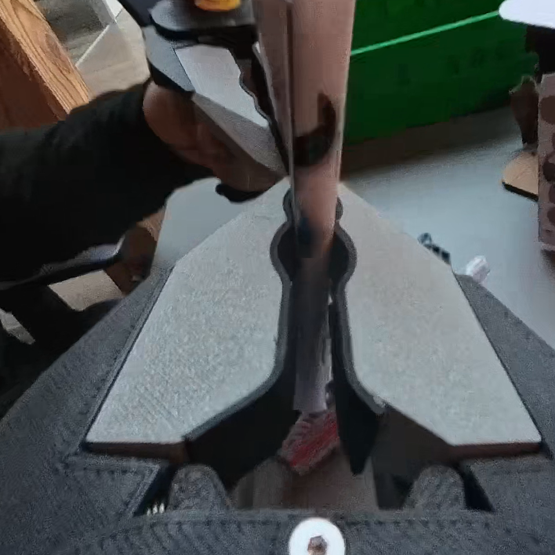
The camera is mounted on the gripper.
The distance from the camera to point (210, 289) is 9 centimetres.
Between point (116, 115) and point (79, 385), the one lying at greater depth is point (116, 115).
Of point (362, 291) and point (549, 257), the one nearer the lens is point (362, 291).
